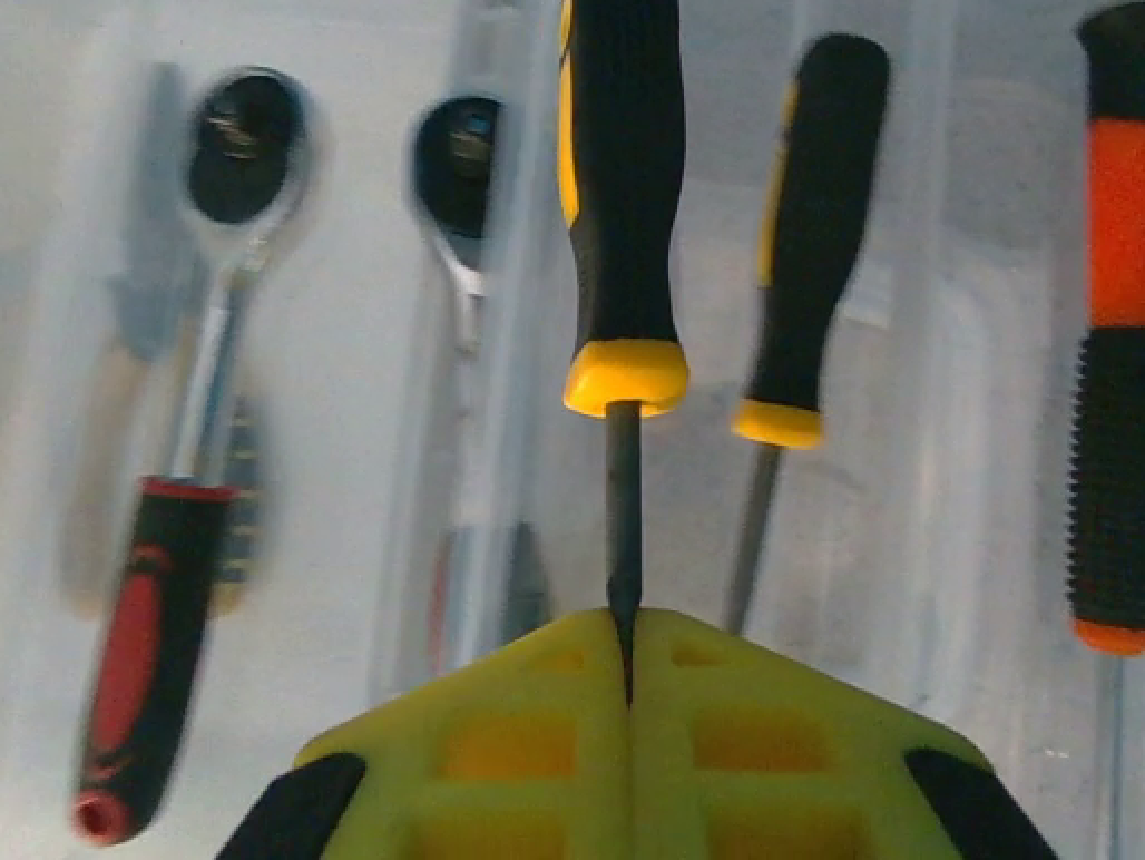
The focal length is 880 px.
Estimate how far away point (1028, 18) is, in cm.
25.4
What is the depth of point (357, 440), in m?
0.251
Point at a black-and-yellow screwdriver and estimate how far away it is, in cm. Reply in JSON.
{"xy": [620, 217], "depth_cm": 9.8}
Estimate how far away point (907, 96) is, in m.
0.254
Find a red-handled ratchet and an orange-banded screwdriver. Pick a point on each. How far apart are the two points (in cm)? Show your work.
Red-handled ratchet: pixel (181, 551), depth ≈ 16.1 cm
Orange-banded screwdriver: pixel (1126, 370), depth ≈ 12.6 cm
Gap across the image ≈ 15.9 cm
Depth gap = 16.1 - 12.6 = 3.5 cm
Total distance = √(gap across the image² + depth gap²) = √(15.9² + 3.5²) = 16.3 cm
